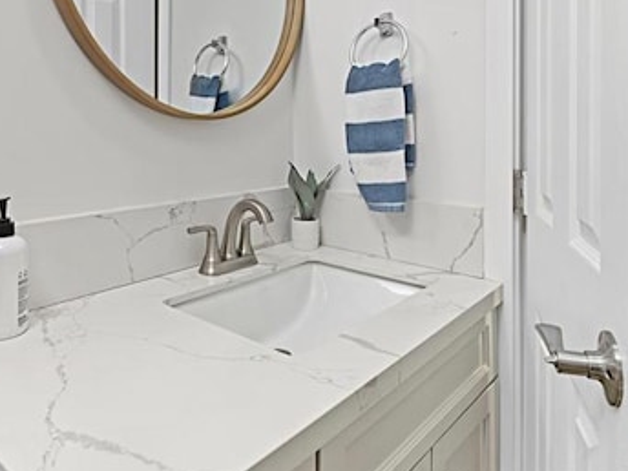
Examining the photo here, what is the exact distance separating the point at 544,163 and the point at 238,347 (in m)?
0.62

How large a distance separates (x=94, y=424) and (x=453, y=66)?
1.09 meters

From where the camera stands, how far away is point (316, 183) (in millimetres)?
1563

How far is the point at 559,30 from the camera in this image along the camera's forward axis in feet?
2.85

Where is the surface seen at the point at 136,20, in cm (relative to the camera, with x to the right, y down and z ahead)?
(-38, -46, 115)

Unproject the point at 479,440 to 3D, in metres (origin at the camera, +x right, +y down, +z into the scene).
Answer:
(0.34, 0.43, 1.23)

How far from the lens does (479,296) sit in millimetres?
1202

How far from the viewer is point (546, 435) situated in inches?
40.2

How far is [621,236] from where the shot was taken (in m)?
0.60

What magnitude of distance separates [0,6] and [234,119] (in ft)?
2.05

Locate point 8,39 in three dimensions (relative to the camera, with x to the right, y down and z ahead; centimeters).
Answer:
(-55, -35, 93)

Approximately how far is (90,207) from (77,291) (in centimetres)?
17

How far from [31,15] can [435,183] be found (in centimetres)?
96

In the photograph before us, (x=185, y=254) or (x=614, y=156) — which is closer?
(x=614, y=156)

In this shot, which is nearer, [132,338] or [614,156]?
[614,156]

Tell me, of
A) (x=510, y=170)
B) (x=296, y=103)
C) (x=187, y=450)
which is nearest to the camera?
(x=187, y=450)

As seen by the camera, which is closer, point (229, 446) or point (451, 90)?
point (229, 446)

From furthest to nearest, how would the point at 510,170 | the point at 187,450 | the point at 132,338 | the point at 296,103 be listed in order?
the point at 296,103 → the point at 510,170 → the point at 132,338 → the point at 187,450

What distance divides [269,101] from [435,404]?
91 cm

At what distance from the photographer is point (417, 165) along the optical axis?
142 cm

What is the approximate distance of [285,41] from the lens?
5.03 feet

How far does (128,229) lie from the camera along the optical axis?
3.82 ft

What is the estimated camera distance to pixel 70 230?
105 cm
